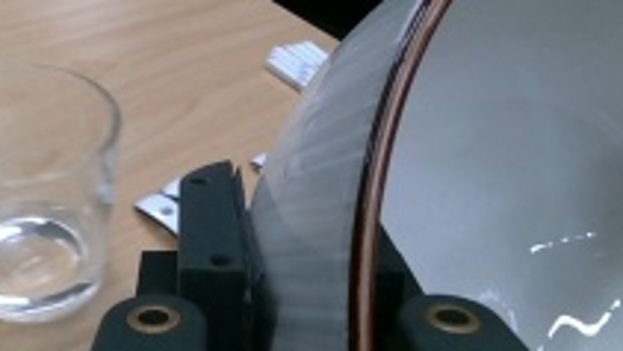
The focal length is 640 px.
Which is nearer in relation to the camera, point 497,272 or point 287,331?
point 287,331

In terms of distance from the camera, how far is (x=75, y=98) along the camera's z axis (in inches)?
9.90

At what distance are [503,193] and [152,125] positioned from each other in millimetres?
247

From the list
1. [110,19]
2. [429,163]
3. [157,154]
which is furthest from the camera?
[110,19]

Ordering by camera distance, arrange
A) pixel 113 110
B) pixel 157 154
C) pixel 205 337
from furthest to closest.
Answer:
pixel 157 154 > pixel 113 110 > pixel 205 337

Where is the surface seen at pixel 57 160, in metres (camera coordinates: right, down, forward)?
(-0.114, -0.007, 0.275)

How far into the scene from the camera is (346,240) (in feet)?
0.24

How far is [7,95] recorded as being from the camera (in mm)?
251

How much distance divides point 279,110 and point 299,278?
0.34 meters

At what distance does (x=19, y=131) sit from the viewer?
264 millimetres

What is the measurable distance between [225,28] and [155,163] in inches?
6.82

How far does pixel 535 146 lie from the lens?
0.572ft

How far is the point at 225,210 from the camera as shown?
9.5 cm

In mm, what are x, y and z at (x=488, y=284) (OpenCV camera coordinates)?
(45, 29, 178)

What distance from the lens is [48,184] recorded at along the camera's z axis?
0.20 m

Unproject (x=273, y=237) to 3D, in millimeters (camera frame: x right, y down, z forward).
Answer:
(-6, 9, 90)

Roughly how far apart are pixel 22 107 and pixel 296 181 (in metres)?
0.21

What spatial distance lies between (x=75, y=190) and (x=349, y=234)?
0.547ft

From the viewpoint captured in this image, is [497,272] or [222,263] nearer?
[222,263]

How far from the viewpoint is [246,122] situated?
0.40 metres

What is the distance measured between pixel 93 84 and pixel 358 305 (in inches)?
8.06

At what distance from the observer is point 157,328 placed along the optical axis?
0.227ft
